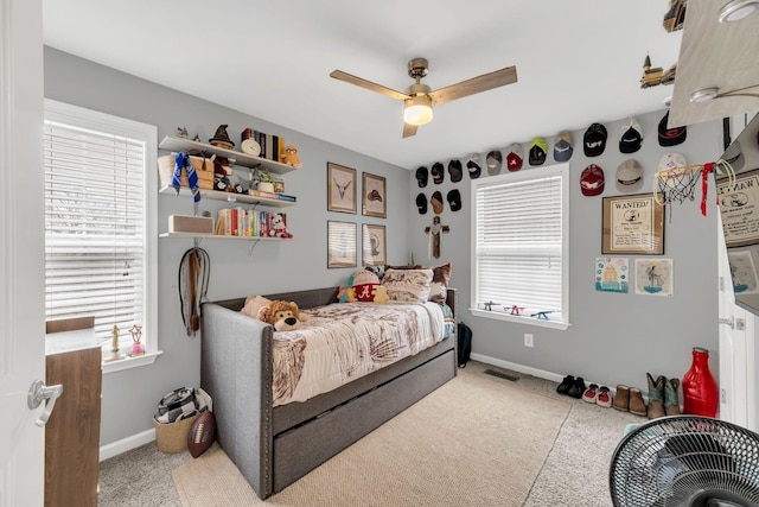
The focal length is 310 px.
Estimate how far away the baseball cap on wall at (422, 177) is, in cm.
411.5
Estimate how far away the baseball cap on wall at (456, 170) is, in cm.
377.0
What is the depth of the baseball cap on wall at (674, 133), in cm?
245.1
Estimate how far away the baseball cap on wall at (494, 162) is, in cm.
342.2
